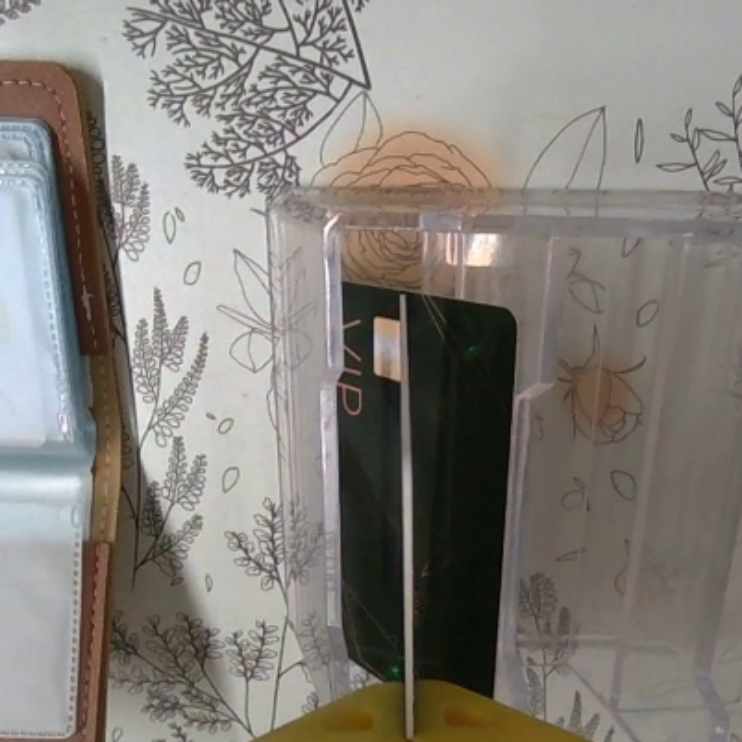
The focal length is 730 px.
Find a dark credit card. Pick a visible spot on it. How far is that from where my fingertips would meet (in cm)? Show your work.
Where the fingertips would meet: at (406, 718), depth ≈ 9.3 cm
Dark credit card: at (459, 341), depth ≈ 10.5 cm
Ahead = object depth − fingertip depth = 10.5 − 9.3 = 1.2 cm
Right of the fingertips ≈ 0.8 cm
Down from the fingertips ≈ -5.0 cm
Straight-line distance = √(ahead² + right² + down²) = √(1.2² + 0.8² + (-5.0)²) = 5.2 cm
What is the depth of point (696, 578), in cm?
17.4
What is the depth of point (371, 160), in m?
0.14
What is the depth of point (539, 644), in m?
0.18
